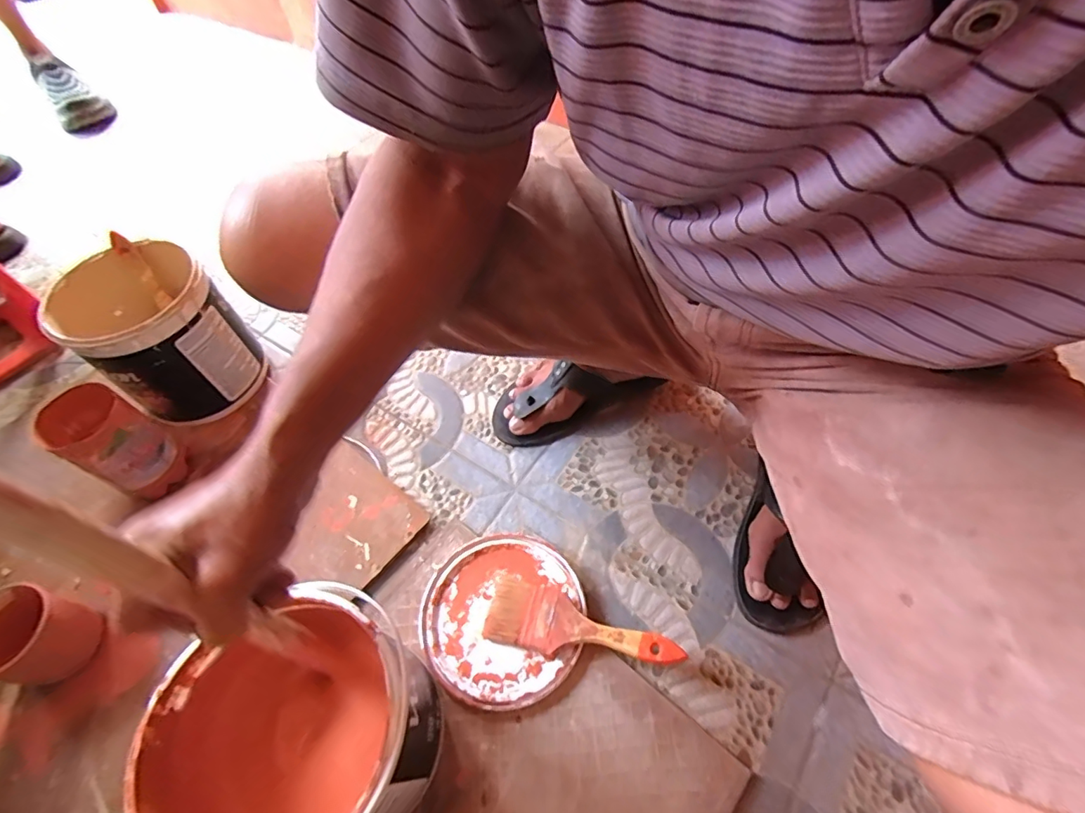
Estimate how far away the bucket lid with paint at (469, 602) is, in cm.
56.1
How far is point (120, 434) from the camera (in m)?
0.585
